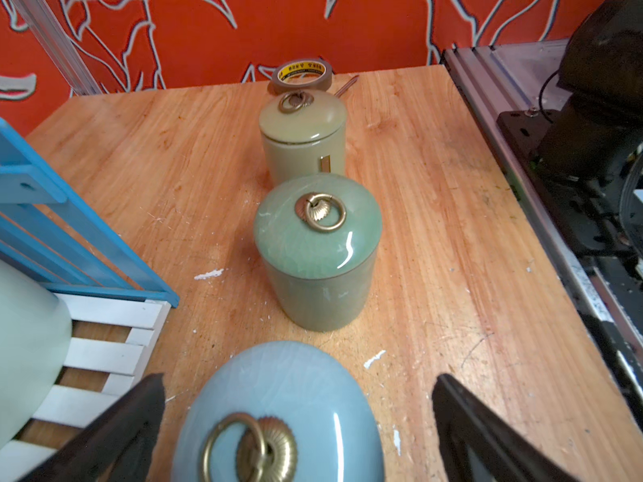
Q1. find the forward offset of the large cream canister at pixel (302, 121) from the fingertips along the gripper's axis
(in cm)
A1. 17.7

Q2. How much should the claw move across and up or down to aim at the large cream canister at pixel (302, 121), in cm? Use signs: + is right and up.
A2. [0.6, 6.4]

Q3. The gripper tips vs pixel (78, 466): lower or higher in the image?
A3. higher

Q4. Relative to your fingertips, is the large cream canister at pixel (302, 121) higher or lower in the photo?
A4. higher

